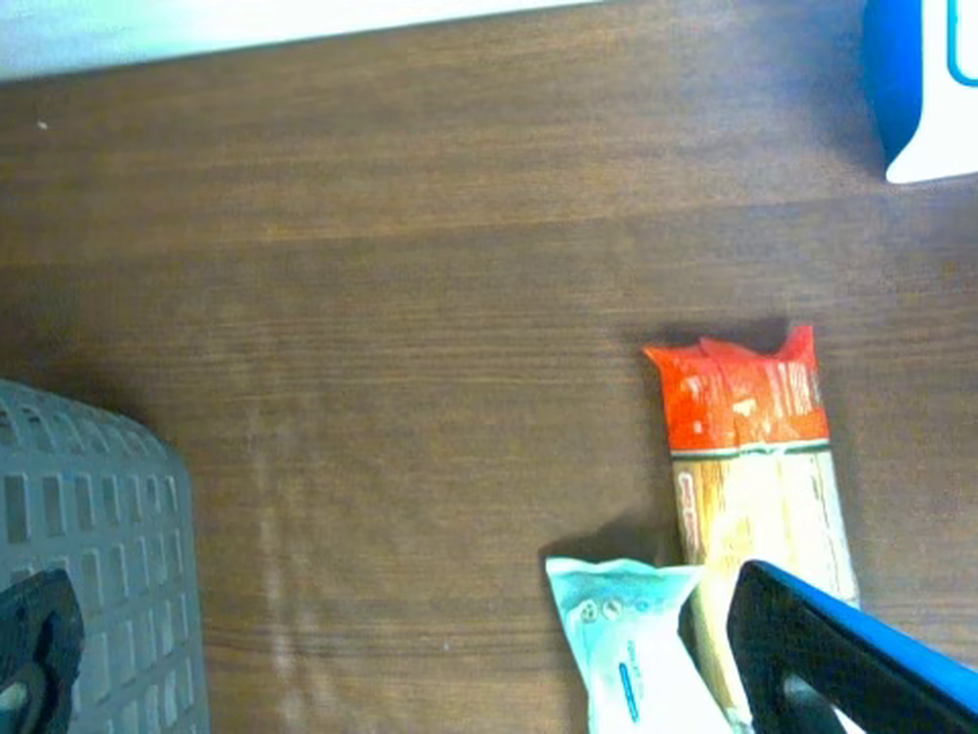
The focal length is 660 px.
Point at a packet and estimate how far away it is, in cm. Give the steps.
Position in the image: (744, 408)
Edge pixels: (682, 541), (841, 514)
Size in the image = sqrt((841 - 682)^2 + (541 - 514)^2) = 161 px
Physical size ≈ 8.1 cm
Distance = focal length * physical size / size in the image = 660 * 8.1 / 161 = 33.2 cm
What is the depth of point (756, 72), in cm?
41.5
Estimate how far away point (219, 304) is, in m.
0.458
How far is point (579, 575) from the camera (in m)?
0.384
